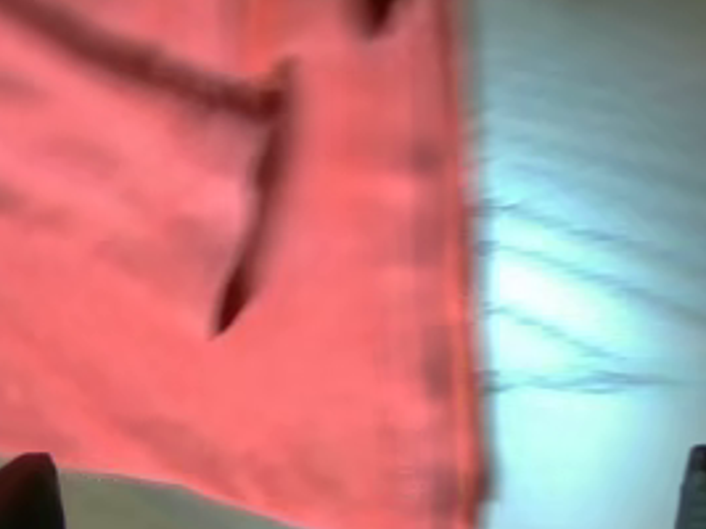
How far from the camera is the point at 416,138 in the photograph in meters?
0.169

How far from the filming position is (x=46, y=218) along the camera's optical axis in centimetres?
21.8

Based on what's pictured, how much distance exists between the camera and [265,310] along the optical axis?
20.5 cm

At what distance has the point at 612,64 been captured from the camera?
5.89 inches

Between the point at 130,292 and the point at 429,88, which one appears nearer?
the point at 429,88

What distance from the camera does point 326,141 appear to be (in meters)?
0.177

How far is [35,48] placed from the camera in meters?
0.190

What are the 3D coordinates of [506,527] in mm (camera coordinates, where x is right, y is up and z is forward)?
(36, -62, 207)

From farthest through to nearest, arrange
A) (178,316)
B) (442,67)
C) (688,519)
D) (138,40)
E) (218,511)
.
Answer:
(218,511)
(178,316)
(138,40)
(442,67)
(688,519)

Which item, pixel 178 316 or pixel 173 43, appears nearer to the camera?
pixel 173 43

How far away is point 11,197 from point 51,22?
5.3 cm

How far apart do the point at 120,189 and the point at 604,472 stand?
12.7cm

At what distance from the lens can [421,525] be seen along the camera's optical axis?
216 millimetres

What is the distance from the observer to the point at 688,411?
0.174 meters

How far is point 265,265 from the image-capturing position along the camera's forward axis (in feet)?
0.650

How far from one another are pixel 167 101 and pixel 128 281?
5.5cm

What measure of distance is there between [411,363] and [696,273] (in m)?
0.066

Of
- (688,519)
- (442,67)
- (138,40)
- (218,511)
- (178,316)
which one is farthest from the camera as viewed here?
(218,511)

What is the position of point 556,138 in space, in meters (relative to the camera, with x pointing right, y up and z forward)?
(0.038, 0.024, 0.160)

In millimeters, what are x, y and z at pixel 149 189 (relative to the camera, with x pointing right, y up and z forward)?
(-47, 18, 198)

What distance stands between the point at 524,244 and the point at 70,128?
107 millimetres

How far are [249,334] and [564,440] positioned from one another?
77 mm

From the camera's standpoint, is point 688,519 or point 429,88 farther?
point 429,88
